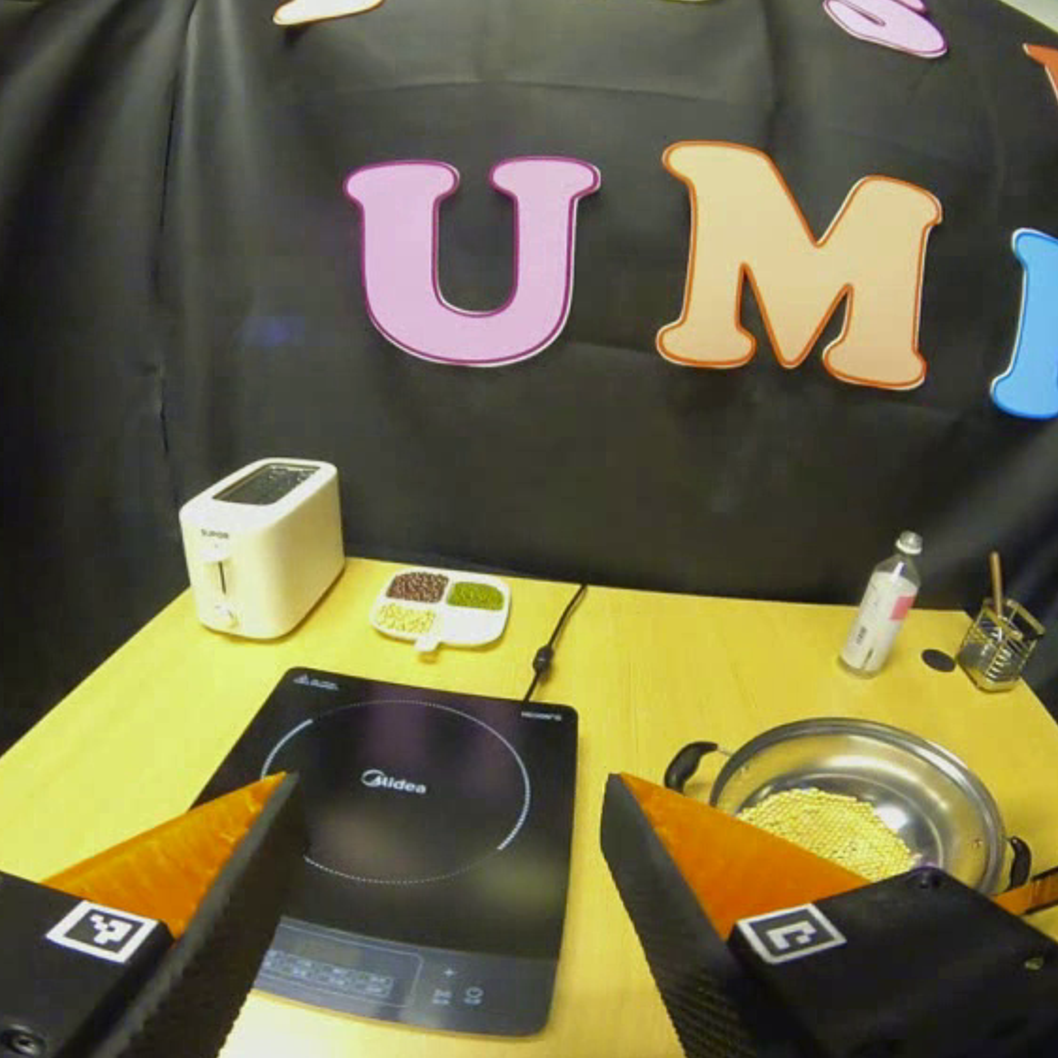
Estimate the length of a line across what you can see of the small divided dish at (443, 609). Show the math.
True size ~ 15.9 cm
Edges: (371, 610), (507, 610)
Size in pixels = 507 - 371 = 136 px
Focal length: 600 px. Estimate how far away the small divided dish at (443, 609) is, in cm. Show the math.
Distance = focal length * true size / size in pixels = 600 * 15.9 / 136 = 70.1 cm
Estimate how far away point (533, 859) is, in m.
0.33
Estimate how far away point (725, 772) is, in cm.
37.0
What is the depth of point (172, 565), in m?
0.94
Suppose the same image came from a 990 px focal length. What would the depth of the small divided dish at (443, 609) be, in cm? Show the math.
Distance = focal length * true size / size in pixels = 990 * 15.9 / 136 = 115.7 cm
